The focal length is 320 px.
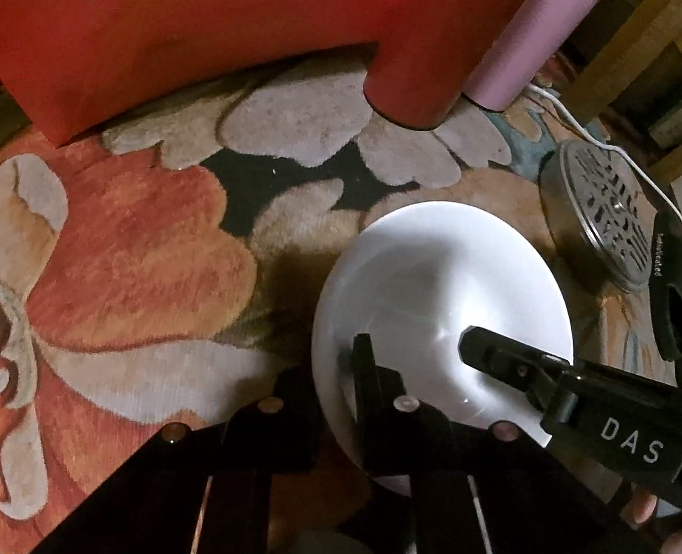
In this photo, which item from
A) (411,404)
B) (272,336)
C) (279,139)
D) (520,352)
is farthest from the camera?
(279,139)

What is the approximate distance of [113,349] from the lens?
118 millimetres

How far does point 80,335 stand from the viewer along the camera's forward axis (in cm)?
11.5

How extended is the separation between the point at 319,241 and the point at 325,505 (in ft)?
0.422

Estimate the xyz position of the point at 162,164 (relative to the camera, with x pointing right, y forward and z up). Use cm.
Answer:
(-9.9, 14.9, 6.1)

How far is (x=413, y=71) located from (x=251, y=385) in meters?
0.186

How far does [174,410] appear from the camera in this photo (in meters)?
0.119

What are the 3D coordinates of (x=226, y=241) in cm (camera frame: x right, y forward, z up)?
(-5.5, 14.6, 1.6)

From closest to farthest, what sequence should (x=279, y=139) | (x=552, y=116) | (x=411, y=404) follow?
(x=411, y=404) → (x=279, y=139) → (x=552, y=116)

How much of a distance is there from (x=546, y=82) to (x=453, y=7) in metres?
0.293

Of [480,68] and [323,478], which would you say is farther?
[480,68]

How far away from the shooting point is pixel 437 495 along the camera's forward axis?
5.0 centimetres

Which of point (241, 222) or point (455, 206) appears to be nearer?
point (455, 206)

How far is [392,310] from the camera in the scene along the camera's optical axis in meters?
0.133

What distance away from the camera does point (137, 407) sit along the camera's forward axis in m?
0.114

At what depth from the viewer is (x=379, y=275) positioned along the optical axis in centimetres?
12.4

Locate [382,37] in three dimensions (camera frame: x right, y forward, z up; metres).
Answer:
(0.025, 0.155, 0.146)

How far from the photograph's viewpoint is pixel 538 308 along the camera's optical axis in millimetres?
121

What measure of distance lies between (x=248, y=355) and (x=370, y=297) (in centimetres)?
5.9

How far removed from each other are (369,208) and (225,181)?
7.8cm

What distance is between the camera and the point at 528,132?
23.4 cm

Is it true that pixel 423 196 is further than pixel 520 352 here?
Yes

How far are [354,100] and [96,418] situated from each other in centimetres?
23.9
